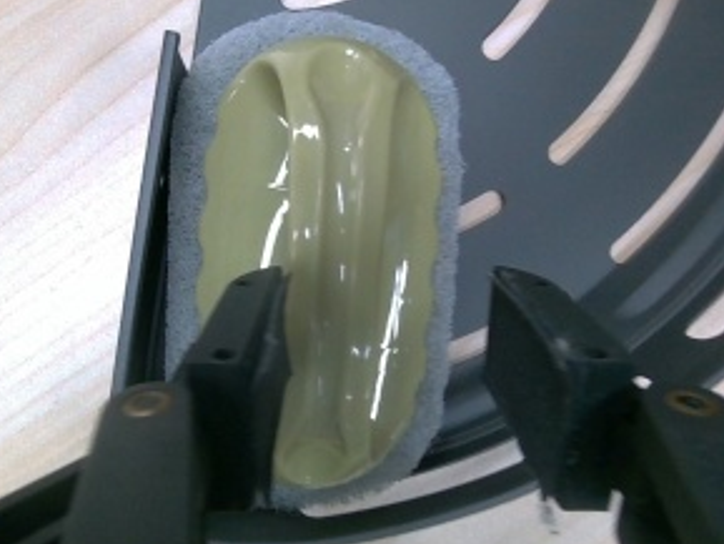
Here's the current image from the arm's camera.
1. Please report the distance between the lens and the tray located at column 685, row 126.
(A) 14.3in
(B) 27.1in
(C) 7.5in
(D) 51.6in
(C) 7.5in
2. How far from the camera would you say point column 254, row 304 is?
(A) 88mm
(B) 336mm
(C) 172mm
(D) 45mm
(A) 88mm
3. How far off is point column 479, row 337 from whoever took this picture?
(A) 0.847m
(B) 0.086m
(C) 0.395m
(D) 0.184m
(D) 0.184m
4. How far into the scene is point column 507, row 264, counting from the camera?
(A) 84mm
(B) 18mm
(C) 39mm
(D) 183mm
(D) 183mm
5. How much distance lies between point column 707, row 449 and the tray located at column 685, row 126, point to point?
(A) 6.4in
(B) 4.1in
(A) 6.4in
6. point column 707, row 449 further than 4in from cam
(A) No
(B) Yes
(A) No
